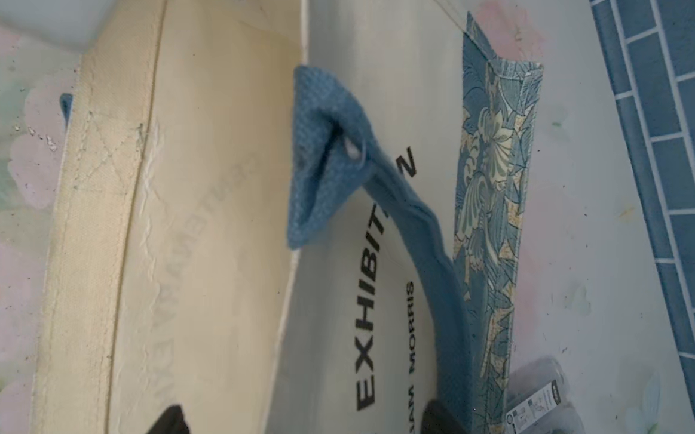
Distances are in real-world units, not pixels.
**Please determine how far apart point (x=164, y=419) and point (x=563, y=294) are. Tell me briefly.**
Just about 523 millimeters.

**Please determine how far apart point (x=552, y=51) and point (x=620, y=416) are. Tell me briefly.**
Just about 430 millimeters.

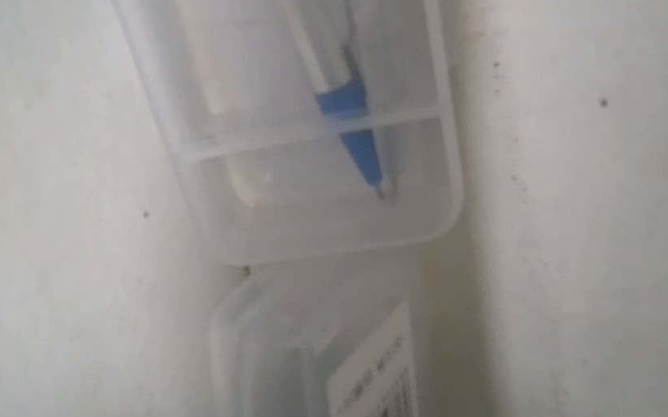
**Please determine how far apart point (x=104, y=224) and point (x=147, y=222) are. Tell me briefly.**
Just about 7 millimeters.

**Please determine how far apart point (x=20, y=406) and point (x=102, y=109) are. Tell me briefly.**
Just about 44 millimeters.

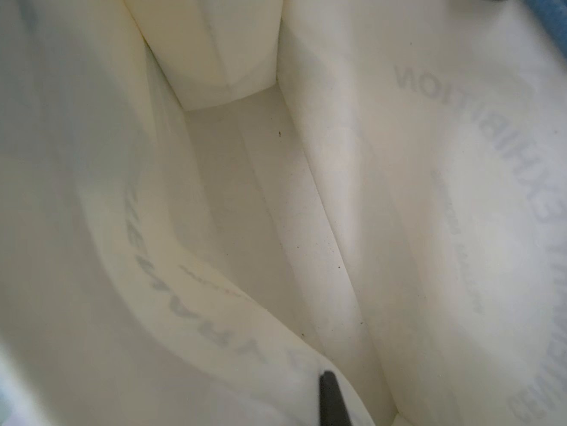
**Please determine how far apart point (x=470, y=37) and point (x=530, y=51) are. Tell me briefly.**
Just about 18 millimeters.

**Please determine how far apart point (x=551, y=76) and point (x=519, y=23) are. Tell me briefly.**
Just about 17 millimeters.

